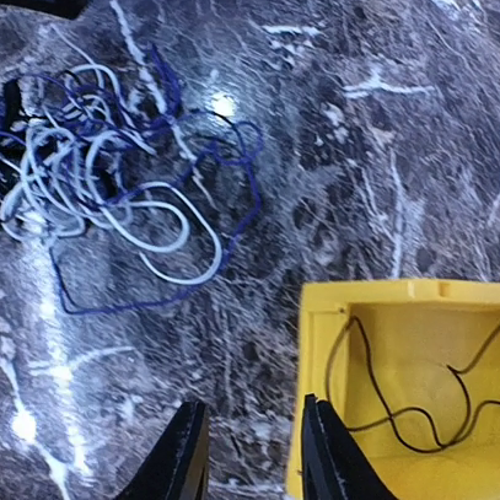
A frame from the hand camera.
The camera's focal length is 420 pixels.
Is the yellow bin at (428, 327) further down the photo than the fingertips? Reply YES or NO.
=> NO
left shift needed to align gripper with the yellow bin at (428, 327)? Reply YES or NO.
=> NO
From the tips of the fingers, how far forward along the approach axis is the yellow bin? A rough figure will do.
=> 12 centimeters
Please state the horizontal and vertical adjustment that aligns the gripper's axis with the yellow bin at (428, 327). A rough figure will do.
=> right: 11 centimeters and down: 9 centimeters
